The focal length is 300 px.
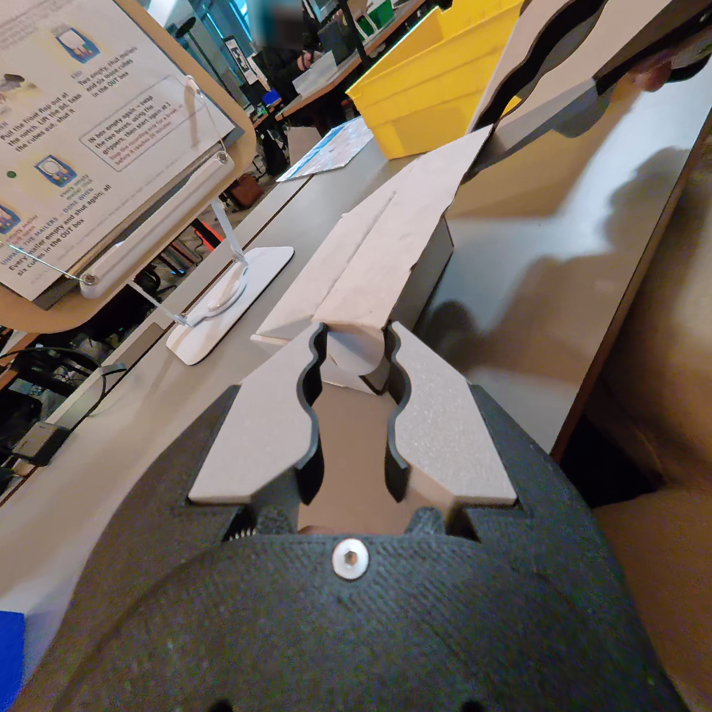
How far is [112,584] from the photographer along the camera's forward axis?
5.0 centimetres

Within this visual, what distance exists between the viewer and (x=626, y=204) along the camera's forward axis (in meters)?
0.203

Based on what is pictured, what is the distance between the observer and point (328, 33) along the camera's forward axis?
6.993ft

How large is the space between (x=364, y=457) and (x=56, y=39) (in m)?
0.482

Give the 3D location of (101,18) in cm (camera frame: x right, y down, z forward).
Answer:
(-25.8, -34.1, 30.2)

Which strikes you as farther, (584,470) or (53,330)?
(53,330)

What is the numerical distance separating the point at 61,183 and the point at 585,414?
544mm

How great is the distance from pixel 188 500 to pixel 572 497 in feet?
0.267

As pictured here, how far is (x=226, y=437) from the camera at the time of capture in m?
0.077

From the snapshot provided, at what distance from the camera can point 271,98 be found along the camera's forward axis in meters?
3.901

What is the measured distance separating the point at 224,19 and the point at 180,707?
7824mm

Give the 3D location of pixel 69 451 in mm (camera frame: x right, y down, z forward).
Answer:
(-416, 139, 435)

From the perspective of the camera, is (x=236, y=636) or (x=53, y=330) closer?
(x=236, y=636)

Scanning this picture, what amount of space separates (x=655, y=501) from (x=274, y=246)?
518 millimetres

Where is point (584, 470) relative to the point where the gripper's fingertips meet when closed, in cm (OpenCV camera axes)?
(19.3, 11.1, 10.0)

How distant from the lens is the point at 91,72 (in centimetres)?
29.6

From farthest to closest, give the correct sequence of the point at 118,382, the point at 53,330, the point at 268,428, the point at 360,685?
the point at 118,382, the point at 53,330, the point at 268,428, the point at 360,685

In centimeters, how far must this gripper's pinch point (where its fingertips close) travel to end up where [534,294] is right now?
12.9

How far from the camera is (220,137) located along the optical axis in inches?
13.56

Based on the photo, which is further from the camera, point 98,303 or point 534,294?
point 98,303

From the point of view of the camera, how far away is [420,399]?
0.293ft

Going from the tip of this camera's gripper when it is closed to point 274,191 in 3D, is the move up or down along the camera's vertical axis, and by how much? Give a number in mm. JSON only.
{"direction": "up", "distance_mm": 394}

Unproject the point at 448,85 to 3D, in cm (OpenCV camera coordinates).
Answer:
(10.0, -29.1, 32.2)

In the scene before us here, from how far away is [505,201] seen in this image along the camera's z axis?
26.9cm

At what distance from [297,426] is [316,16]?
148.0 cm

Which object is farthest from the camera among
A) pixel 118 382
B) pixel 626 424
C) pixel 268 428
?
pixel 118 382

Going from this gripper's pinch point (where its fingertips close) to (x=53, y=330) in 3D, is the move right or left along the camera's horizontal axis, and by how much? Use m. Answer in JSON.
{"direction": "left", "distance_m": 0.291}
